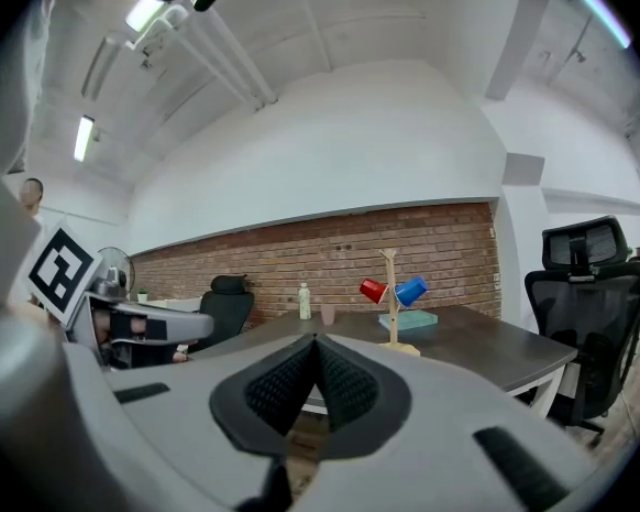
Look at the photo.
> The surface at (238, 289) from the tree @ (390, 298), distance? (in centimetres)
108.7
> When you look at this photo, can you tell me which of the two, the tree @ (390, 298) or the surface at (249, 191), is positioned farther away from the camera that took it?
surface at (249, 191)
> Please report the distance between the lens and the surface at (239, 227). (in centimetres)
126.4
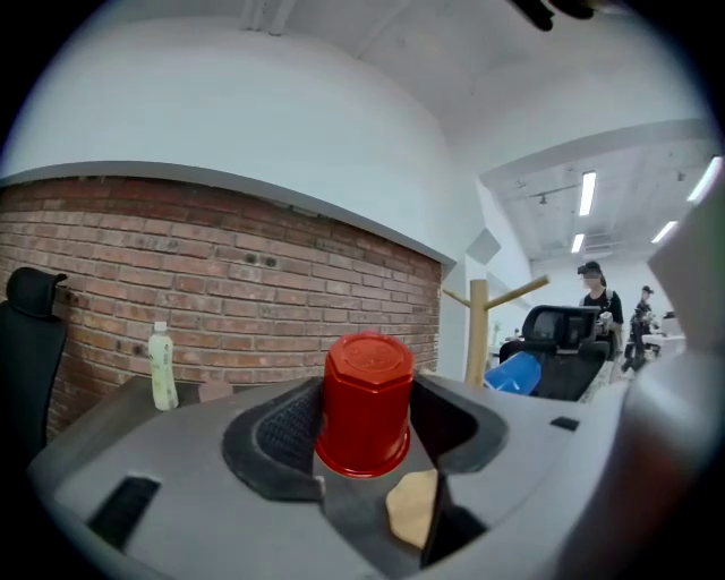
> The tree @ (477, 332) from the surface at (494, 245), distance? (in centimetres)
130.0
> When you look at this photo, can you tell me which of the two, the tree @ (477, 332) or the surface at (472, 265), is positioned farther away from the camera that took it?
surface at (472, 265)
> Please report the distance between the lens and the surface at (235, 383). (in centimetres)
46.3
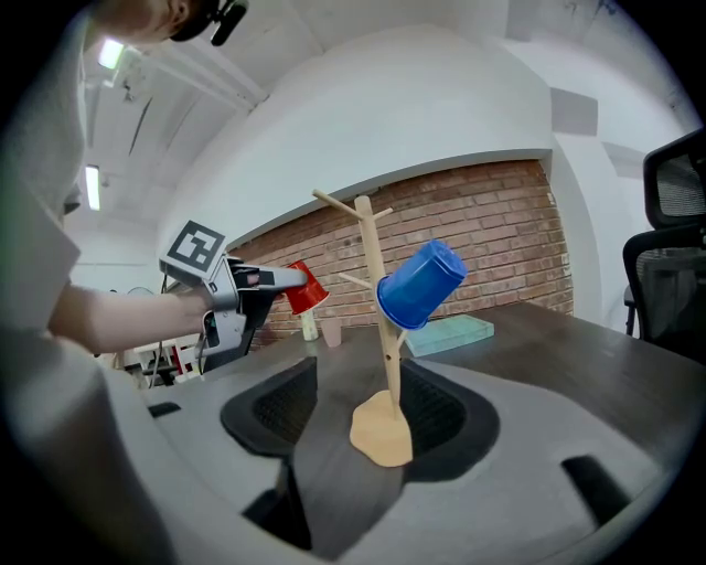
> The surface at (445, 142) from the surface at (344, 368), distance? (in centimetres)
94.5
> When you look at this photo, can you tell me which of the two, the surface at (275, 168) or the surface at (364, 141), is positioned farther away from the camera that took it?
surface at (275, 168)
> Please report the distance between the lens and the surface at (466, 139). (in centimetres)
51.9
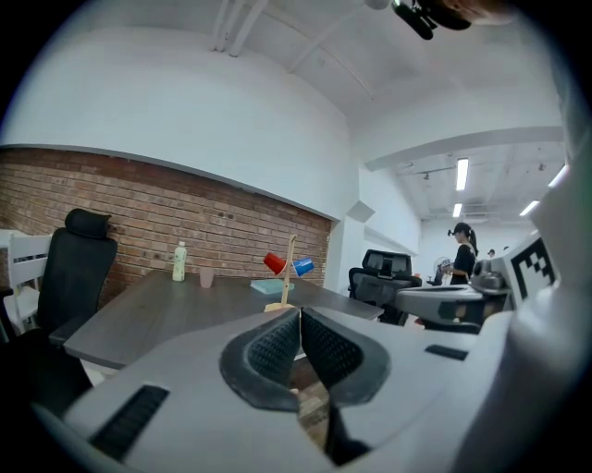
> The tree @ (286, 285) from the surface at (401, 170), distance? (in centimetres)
361.0
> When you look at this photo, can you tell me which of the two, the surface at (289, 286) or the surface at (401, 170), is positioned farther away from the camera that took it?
surface at (401, 170)
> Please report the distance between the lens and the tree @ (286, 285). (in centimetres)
55.9
